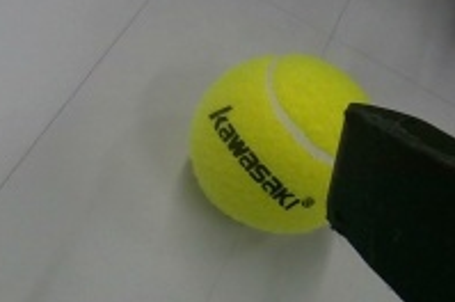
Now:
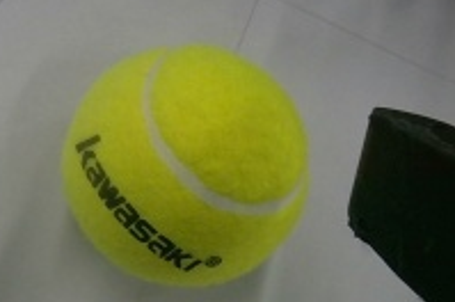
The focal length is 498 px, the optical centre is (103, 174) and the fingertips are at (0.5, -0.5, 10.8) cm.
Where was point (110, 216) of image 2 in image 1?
[235, 162]
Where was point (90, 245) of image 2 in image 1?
[203, 198]
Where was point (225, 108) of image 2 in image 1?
[326, 92]
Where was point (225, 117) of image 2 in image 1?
[326, 97]
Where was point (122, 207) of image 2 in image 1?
[246, 155]
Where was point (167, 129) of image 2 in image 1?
[285, 102]
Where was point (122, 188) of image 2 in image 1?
[248, 141]
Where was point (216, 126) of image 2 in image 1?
[319, 102]
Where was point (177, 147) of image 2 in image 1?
[291, 113]
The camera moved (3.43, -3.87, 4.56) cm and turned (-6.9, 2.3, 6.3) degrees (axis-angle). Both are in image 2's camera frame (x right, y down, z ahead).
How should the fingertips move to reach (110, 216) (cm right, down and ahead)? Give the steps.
In image 1: (235, 162)
Lens distortion: small
Corrected for the turn = (235, 162) rotated by (6.9, -2.3, -6.3) degrees = (210, 89)
Disparity in y = 89 - 216 = -127 px
Pixels from centre = 89 - 174 = -85 px
Depth = (focal length · move down - pixels from centre · move ahead) / disparity = (498 · (-3.87) - (-85) · 4.56) / (-127) = (-1927.26 - (-387.6)) / (-127) = -1539.66 / (-127) = 12.1 cm
Right of the camera = (x - centre x) · depth / focal length = (110 - 103) · 12.1 / 498 = 0.2 cm
Down from the camera = (y - centre y) · depth / focal length = (216 - 174) · 12.1 / 498 = 1.0 cm
Offset = (right, down, depth) - fingertips = (0.2, 1.0, 12.1) - (0.5, -0.5, 10.8) = (-0.3, 1.5, 1.3) cm
Would the fingertips close on that exact spot? no
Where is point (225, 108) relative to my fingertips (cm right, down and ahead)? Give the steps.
In image 1: (326, 92)
Lens distortion: small
Corrected for the turn = (326, 92) rotated by (6.9, -2.3, -6.3) degrees = (295, 7)
Disparity in y = 7 - 108 = -101 px
Pixels from centre = 7 - 174 = -167 px
Depth = (focal length · move down - pixels from centre · move ahead) / disparity = (498 · (-3.87) - (-167) · 4.56) / (-101) = (-1927.26 - (-761.52)) / (-101) = -1165.74 / (-101) = 11.5 cm
Right of the camera = (x - centre x) · depth / focal length = (225 - 103) · 11.5 / 498 = 2.8 cm
Down from the camera = (y - centre y) · depth / focal length = (108 - 174) · 11.5 / 498 = -1.5 cm
Offset = (right, down, depth) - fingertips = (2.8, -1.5, 11.5) - (0.5, -0.5, 10.8) = (2.3, -1.0, 0.7) cm
Would the fingertips close on that exact spot? maybe
